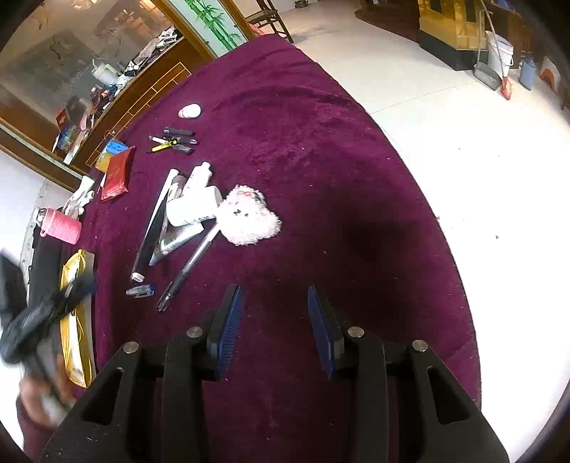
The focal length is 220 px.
Where in the image can you see the red pouch? (116, 173)
Tell me how far into the scene the pen @ (189, 265) sits, measured from the camera. Answer in centimeters. Around 23 centimeters.
Locate a silver tube with one point. (175, 242)
Can you tell how far the small white bottle is from the camera, in centimeters? Roughly 34 centimeters.
